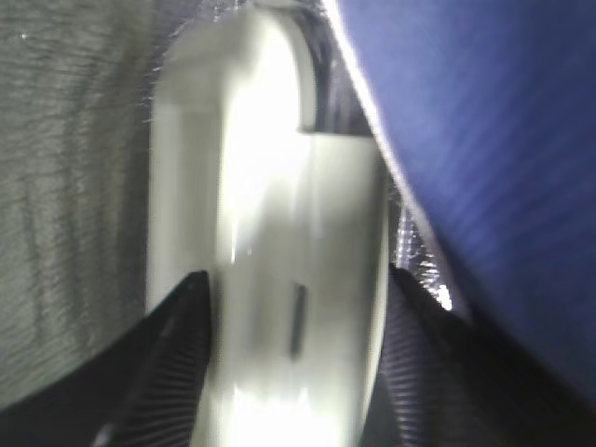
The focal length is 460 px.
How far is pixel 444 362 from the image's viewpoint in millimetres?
78

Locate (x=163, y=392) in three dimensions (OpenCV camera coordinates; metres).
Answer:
(-0.024, 0.033, 0.081)

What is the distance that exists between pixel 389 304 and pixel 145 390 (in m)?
0.059

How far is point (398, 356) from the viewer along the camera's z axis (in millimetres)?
105

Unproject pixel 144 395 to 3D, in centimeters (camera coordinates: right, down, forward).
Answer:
(-2.4, 2.9, 7.1)

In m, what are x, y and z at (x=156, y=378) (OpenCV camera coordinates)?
(-0.024, 0.029, 0.077)

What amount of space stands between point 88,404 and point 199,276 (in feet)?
0.162

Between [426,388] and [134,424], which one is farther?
[426,388]

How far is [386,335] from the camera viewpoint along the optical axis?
115 mm

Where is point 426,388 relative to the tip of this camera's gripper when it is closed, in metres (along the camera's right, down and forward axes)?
(0.025, 0.009, -0.034)

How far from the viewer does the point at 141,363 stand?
0.077 m

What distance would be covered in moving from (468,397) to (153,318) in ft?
0.196

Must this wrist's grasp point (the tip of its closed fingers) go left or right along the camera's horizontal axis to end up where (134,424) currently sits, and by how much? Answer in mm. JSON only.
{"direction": "left", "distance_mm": 23}

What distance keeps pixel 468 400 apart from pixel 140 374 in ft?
0.166

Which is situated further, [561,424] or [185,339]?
[185,339]

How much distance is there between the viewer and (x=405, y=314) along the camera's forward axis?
0.324 feet

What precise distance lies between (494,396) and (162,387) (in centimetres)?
5.4

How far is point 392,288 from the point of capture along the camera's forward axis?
108 millimetres

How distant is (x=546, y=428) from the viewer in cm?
5.8

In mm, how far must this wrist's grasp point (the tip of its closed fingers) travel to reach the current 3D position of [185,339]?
35

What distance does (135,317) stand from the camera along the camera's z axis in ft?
0.622

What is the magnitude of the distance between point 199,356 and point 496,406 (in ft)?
0.215

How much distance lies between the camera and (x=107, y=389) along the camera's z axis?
0.069m
